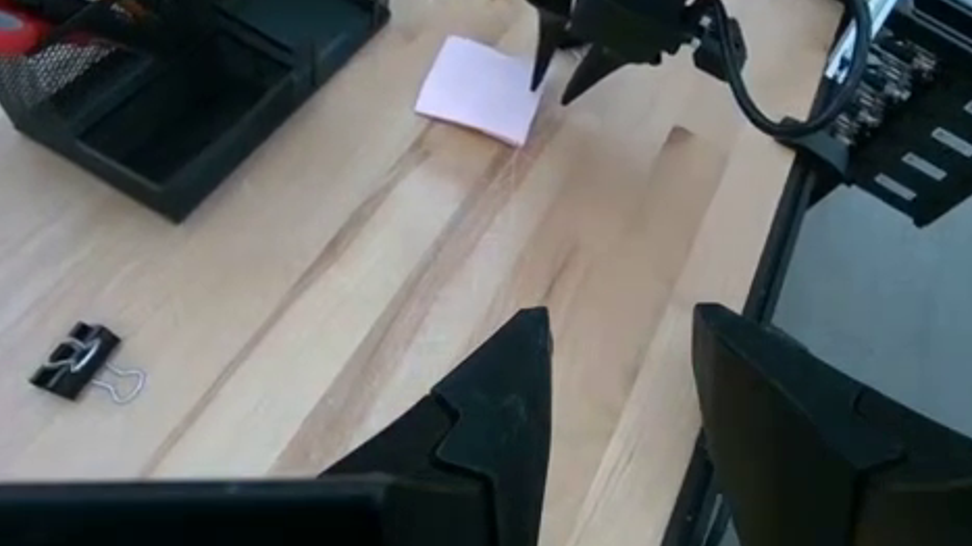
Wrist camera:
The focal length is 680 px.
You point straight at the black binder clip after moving 22.6 centimetres left and 11.1 centimetres down.
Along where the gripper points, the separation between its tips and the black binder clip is 16.5 centimetres.
